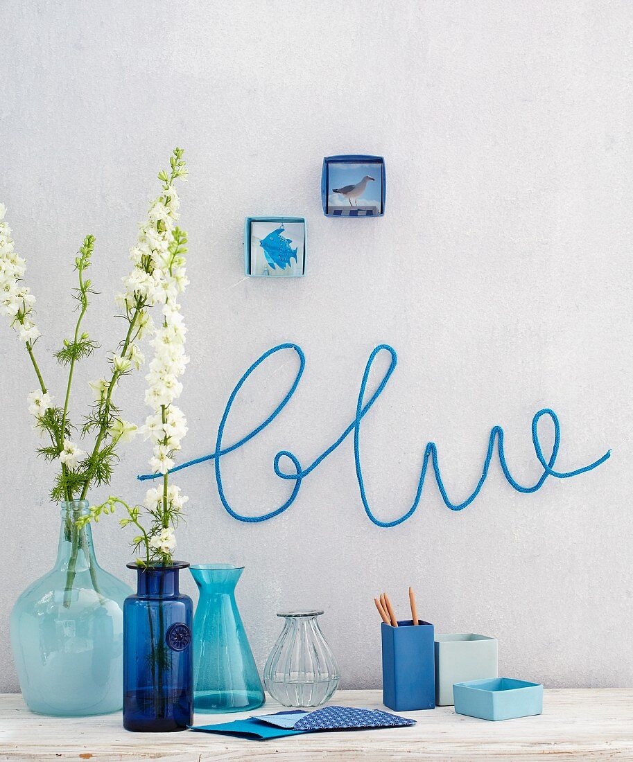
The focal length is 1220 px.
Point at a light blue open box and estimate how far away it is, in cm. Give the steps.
Location: (498, 698)
Edge pixels: (454, 698), (542, 699)
Size in the image = sqrt((542 - 454)**2 + (699 - 698)**2) = 88 px
True size ~ 10.2 cm
Distance = focal length * true size / size in the image = 1220 * 10.2 / 88 = 141.4 cm
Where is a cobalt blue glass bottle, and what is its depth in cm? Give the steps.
Location: (158, 653)
Edge pixels: (158, 566), (158, 732)
Size in the image = 732 - 566 = 166 px
True size ~ 18.6 cm
Distance = focal length * true size / size in the image = 1220 * 18.6 / 166 = 136.7 cm
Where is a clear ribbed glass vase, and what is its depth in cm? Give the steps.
Location: (301, 663)
Edge pixels: (300, 611), (302, 706)
Size in the image = sqrt((302 - 300)**2 + (706 - 611)**2) = 95 px
True size ~ 11.4 cm
Distance = focal length * true size / size in the image = 1220 * 11.4 / 95 = 146.4 cm
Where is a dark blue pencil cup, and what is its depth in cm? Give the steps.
Location: (408, 666)
Edge pixels: (407, 620), (410, 709)
Size in the image = sqrt((410 - 407)**2 + (709 - 620)**2) = 89 px
True size ~ 10.6 cm
Distance = focal length * true size / size in the image = 1220 * 10.6 / 89 = 145.3 cm
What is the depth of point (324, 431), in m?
1.614
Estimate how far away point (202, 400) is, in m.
1.611
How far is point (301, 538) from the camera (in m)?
1.600
